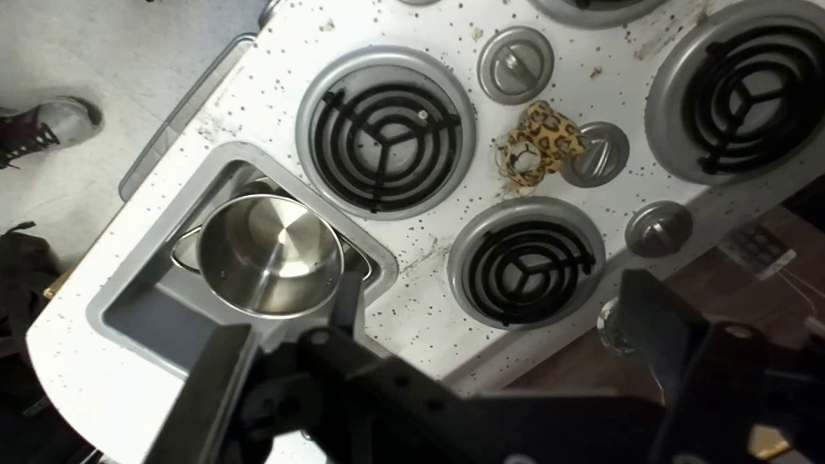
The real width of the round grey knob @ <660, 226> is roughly 5.5 centimetres.
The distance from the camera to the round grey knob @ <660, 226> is 38.8 centimetres.
